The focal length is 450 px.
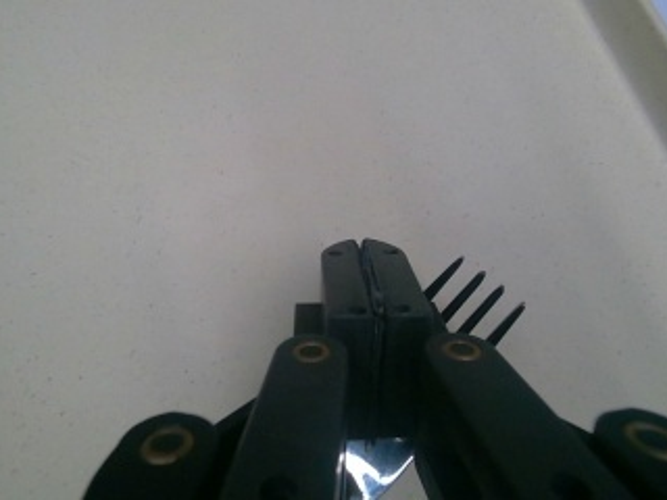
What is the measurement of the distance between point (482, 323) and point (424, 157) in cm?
5.0

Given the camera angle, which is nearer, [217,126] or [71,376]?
[71,376]

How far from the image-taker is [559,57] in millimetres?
148

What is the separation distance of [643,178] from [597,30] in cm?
5.2

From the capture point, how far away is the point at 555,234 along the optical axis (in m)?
0.13

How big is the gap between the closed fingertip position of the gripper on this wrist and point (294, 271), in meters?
0.02

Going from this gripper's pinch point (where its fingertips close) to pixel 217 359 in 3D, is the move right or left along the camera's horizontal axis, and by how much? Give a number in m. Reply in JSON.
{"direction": "left", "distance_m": 0.035}

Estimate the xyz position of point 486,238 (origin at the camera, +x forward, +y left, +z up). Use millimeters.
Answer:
(128, -43, 3)

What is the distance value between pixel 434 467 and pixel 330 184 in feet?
0.27

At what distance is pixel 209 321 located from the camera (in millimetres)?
116

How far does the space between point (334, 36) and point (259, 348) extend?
0.10m

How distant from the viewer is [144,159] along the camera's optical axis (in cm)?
12.8

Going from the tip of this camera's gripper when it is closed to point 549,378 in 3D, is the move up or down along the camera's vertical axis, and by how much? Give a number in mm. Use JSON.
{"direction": "down", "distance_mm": 27}

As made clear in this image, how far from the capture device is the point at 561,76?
14.6 cm

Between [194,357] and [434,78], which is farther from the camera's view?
[434,78]

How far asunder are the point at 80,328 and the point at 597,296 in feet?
0.45

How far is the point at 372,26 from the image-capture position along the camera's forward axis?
14.7 cm

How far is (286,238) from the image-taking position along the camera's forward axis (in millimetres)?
124

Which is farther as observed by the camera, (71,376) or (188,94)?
(188,94)

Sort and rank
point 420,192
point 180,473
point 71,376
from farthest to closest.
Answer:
point 420,192, point 71,376, point 180,473

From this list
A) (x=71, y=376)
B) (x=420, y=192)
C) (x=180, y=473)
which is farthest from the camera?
(x=420, y=192)

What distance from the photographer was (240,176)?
129 millimetres

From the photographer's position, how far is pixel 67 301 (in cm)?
11.5

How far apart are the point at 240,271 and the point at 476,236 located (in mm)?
66

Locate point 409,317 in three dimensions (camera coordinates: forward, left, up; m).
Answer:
(0.075, -0.013, -0.011)

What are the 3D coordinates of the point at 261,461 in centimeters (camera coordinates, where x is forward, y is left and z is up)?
(5.0, 0.8, -2.3)

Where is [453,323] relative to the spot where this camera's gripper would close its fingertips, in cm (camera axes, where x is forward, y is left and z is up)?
(0.9, -2.6, -1.3)
